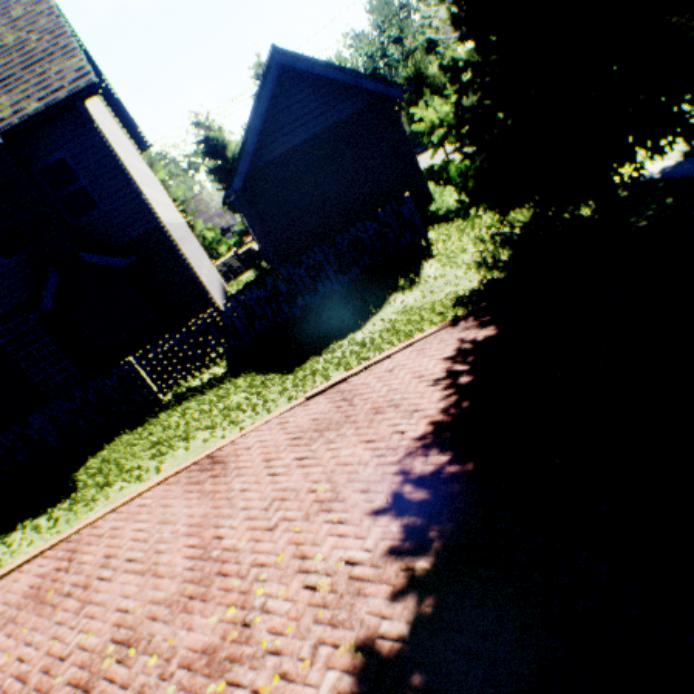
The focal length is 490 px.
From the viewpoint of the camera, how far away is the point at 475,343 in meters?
8.13

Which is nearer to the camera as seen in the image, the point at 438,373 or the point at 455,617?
the point at 455,617

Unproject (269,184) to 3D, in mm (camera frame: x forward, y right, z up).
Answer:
(14898, -2191, 4645)

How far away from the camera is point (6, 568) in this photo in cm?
817

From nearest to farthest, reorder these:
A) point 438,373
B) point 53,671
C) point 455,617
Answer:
point 455,617 < point 53,671 < point 438,373

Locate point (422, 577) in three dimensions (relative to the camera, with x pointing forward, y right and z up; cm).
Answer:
(415, 67, -202)

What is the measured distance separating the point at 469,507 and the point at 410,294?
772 cm

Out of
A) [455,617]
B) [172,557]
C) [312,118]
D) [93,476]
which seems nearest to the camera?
[455,617]

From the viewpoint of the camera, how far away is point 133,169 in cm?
1548

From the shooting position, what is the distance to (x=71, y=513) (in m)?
9.17

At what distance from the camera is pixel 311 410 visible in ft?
27.7

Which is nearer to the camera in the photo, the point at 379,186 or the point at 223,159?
the point at 379,186

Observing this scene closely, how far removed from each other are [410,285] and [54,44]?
1183cm

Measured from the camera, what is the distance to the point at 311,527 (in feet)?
17.9

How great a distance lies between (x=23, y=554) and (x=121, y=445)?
9.34 ft

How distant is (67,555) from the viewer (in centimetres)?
765

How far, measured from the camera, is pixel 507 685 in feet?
9.98

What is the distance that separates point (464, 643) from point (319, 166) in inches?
549

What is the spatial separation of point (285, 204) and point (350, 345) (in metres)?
6.30

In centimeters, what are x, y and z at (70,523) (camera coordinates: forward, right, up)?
(891, -500, -321)

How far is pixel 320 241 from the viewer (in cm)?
1561

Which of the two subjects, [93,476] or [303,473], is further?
[93,476]

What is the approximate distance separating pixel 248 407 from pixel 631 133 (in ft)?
29.2
